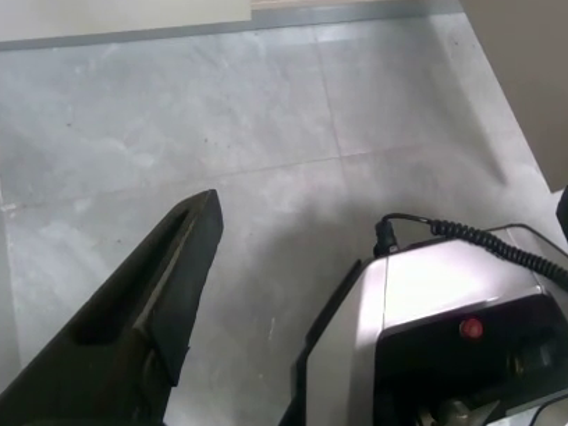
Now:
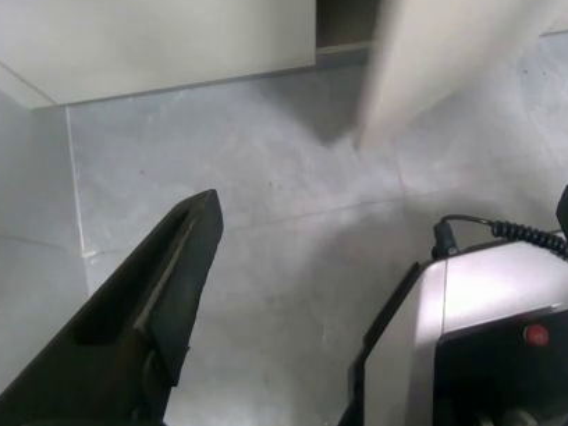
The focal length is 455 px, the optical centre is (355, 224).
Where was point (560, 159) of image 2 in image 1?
[486, 126]
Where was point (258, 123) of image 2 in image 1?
[193, 80]
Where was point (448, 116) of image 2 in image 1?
[383, 81]
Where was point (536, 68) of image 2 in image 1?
[466, 41]
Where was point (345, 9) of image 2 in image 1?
out of view
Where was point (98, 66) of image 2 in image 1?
out of view
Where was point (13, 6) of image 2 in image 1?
out of view
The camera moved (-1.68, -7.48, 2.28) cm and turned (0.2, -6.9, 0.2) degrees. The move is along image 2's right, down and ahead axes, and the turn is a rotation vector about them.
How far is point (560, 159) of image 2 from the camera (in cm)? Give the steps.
Match in image 1: (486, 126)
Lens distortion: small
Corrected for the turn = (486, 126) rotated by (-0.2, 6.9, -0.2) degrees = (547, 123)
Parallax in y = 123 - 159 = -36 px
Pixels from centre = 123 - 224 = -101 px
Depth = (focal length × move down - pixels from centre × move ahead) / parallax = (455 × (-7.48) - (-101) × 2.28) / (-36) = (-3403.4 - (-230.28)) / (-36) = -3173.12 / (-36) = 88.1 cm
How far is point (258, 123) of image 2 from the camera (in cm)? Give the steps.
Match in image 1: (193, 80)
Lens distortion: small
Corrected for the turn = (193, 80) rotated by (-0.2, 6.9, -0.2) degrees = (252, 87)
Parallax in y = 87 - 123 = -36 px
Pixels from centre = 87 - 224 = -137 px
Depth = (focal length × move down - pixels from centre × move ahead) / parallax = (455 × (-7.48) - (-137) × 2.28) / (-36) = (-3403.4 - (-312.36)) / (-36) = -3091.04 / (-36) = 85.9 cm
